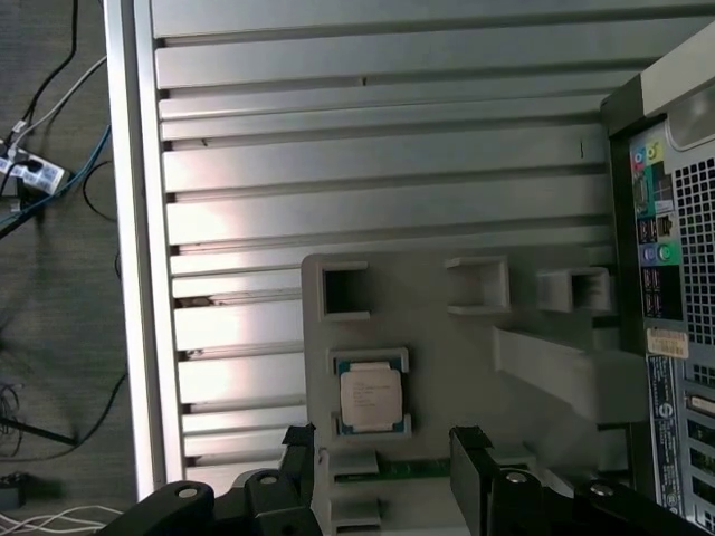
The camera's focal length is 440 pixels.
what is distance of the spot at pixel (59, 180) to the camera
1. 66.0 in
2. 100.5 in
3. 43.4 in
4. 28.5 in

3. 43.4 in

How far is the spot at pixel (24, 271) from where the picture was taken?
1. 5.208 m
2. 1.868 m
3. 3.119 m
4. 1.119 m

4. 1.119 m

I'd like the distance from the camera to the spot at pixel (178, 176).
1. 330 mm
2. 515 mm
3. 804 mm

1. 330 mm

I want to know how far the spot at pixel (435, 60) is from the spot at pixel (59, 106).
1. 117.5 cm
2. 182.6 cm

1. 117.5 cm

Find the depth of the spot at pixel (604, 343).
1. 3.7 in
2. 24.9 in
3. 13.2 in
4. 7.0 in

3. 13.2 in

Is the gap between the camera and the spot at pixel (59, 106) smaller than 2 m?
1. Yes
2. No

1. Yes

